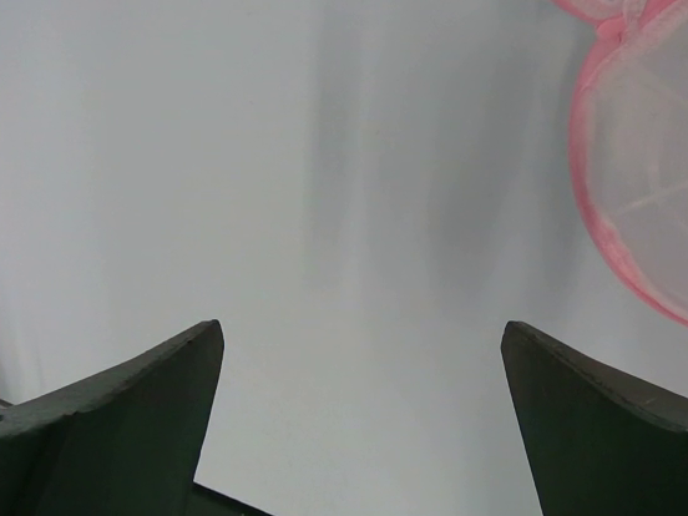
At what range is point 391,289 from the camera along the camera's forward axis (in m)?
0.297

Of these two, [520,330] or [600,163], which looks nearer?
[520,330]

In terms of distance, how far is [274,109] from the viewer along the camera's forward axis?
31.4cm

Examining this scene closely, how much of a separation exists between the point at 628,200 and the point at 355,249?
153 millimetres

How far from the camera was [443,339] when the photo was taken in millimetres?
288

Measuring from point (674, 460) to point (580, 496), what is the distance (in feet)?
0.114

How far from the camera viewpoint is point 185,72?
341 mm

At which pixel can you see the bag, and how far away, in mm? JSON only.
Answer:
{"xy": [671, 181], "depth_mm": 225}

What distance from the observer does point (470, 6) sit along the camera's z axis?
9.97 inches

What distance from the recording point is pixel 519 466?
279mm

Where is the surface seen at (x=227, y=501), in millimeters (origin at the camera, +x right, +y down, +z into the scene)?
(-96, 199, 391)

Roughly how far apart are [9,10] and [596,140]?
1.507 ft

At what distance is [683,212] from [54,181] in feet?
1.496

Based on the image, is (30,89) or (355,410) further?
(30,89)

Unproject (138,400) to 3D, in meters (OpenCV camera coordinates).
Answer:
(-0.040, 0.028, 0.095)

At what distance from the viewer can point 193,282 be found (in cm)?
36.7

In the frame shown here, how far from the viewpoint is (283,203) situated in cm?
32.2

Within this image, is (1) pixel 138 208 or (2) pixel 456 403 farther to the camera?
(1) pixel 138 208
